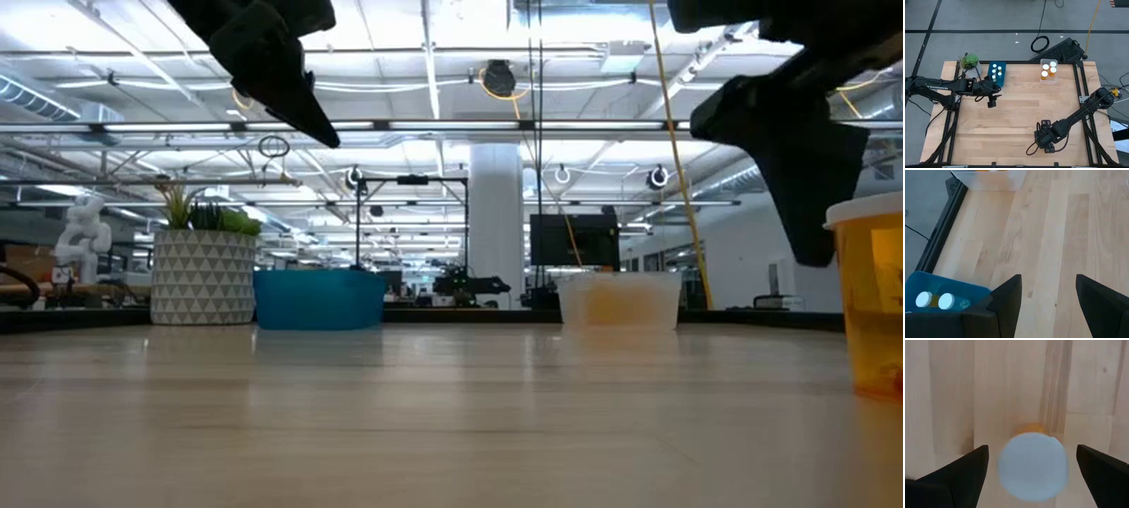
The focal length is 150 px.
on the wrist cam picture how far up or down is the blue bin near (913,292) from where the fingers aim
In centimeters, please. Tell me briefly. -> Move 10.9 centimetres down.
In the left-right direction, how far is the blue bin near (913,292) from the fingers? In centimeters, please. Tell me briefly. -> Roughly 24.4 centimetres left.
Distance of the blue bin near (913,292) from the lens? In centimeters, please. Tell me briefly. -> About 28.6 centimetres.
